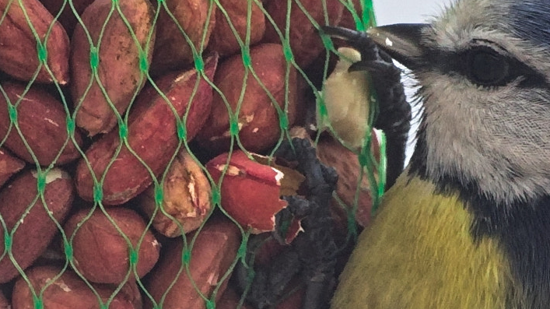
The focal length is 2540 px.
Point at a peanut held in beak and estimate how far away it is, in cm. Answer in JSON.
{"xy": [345, 103], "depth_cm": 26.5}
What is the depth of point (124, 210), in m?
0.252
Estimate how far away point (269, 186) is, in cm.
25.5
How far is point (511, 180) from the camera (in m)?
0.269
